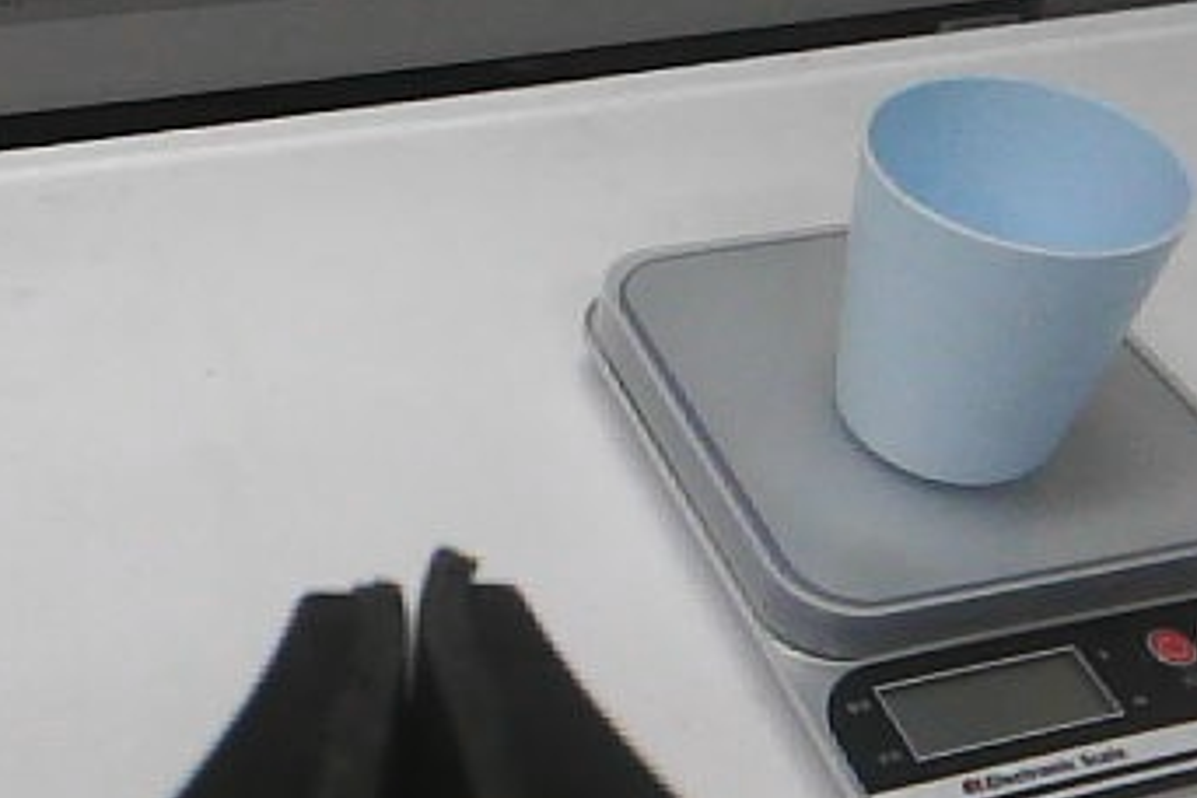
If a banner gradually covered the image from the bottom up, which of the scale platform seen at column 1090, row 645 or the cup would be hidden first? The scale platform.
To put the scale platform dead centre, is aiming the camera a bit more to the left the correct fix? No.
